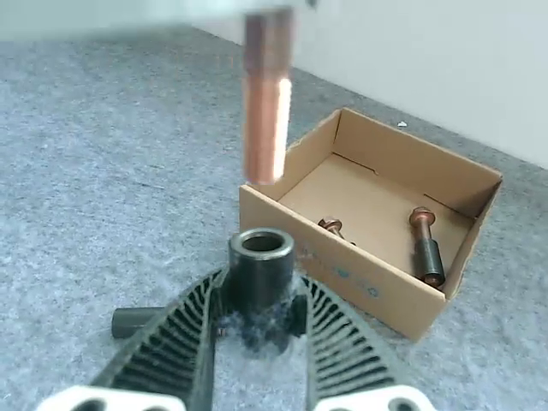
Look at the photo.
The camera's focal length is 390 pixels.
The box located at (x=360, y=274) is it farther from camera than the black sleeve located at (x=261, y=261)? Yes
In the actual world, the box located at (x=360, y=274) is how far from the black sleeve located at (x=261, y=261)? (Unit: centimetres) About 15.7 centimetres
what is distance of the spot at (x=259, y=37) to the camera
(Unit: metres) About 0.079 metres
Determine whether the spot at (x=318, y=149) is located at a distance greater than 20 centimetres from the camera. Yes
